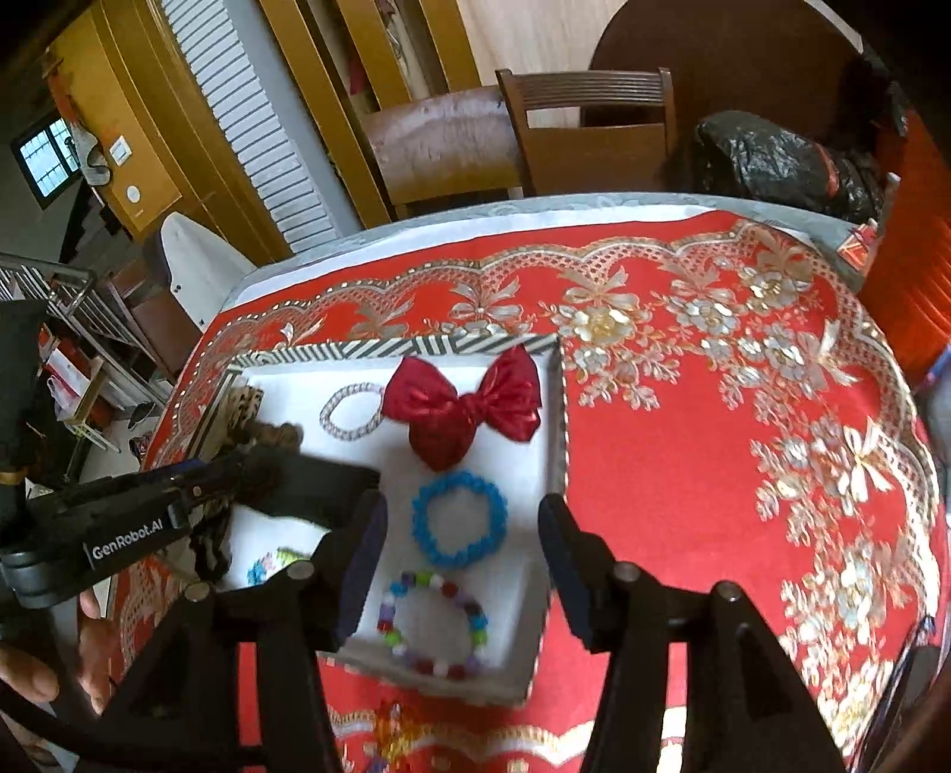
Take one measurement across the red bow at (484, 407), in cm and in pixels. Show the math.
Actual size ≈ 10.8 cm
Endpoints: (386, 417), (541, 402)
Apparent size = √((541 − 386)² + (417 − 402)²) = 156 px
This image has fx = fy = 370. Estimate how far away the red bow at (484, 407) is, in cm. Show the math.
Distance = focal length × actual size ÷ apparent size = 370 × 10.8 ÷ 156 = 25.6 cm
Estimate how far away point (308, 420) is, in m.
0.301
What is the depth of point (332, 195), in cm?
93.8
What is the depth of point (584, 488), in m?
0.216
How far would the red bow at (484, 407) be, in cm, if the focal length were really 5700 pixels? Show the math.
Distance = focal length × actual size ÷ apparent size = 5700 × 10.8 ÷ 156 = 394.6 cm
